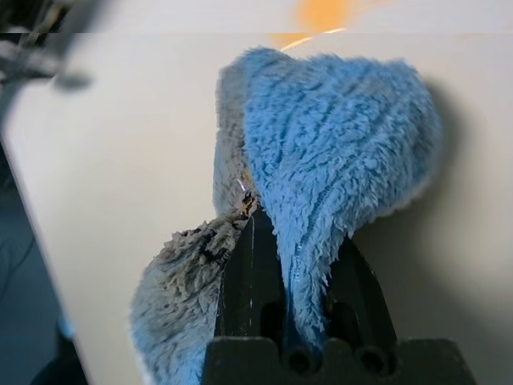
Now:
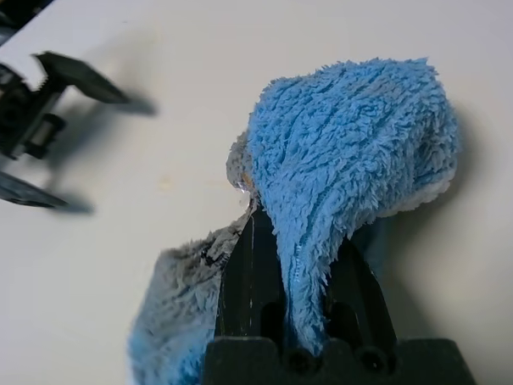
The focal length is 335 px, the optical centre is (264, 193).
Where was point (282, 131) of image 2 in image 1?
moved
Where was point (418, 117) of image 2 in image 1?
moved
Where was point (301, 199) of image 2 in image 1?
moved
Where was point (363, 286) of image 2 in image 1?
on the gripper
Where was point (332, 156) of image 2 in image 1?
moved
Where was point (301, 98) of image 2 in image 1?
moved
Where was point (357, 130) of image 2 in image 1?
moved
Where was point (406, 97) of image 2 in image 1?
moved
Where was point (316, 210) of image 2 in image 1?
moved
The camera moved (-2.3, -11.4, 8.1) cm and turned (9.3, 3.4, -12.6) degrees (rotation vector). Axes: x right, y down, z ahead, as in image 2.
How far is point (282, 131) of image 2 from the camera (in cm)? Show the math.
In image 1: it moved, so can't triangulate
Depth ≈ 10.2 cm
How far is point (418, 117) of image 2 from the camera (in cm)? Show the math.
In image 1: it moved, so can't triangulate
Depth ≈ 9.8 cm
